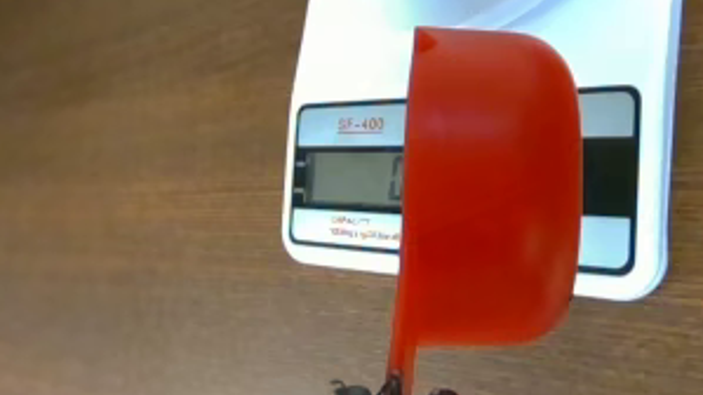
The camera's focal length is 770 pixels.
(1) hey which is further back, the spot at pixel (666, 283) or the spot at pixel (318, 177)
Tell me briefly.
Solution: The spot at pixel (318, 177) is more distant.
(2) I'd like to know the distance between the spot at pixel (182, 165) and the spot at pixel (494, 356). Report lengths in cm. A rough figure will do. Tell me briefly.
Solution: roughly 20 cm
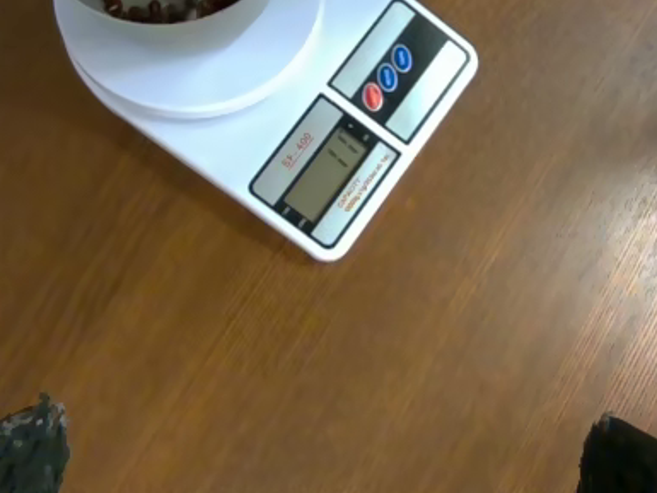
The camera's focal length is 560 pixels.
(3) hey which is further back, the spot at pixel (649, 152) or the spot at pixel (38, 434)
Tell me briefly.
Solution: The spot at pixel (649, 152) is more distant.
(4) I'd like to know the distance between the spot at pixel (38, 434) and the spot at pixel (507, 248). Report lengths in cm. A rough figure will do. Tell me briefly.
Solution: roughly 27 cm
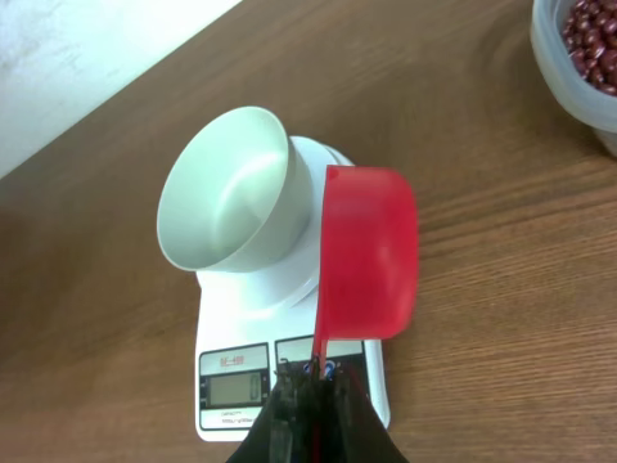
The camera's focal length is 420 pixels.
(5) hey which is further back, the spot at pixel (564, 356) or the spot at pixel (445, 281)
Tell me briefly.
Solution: The spot at pixel (445, 281) is more distant.
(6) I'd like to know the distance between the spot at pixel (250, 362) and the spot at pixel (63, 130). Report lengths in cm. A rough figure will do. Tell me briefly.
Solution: roughly 65 cm
